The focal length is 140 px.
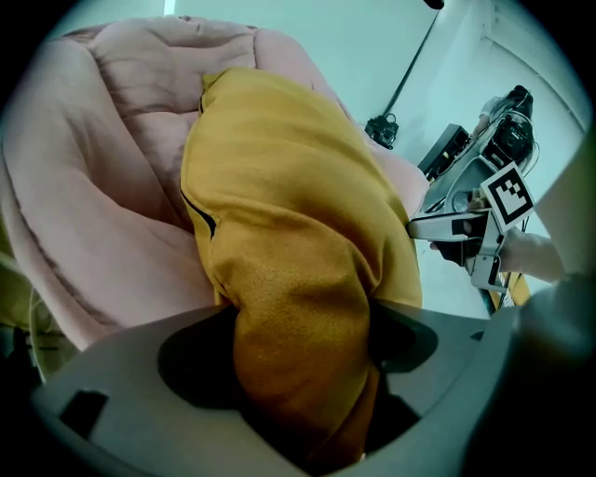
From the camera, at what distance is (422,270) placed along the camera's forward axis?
3.048 feet

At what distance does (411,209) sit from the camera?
355 millimetres

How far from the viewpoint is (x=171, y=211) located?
0.158 metres
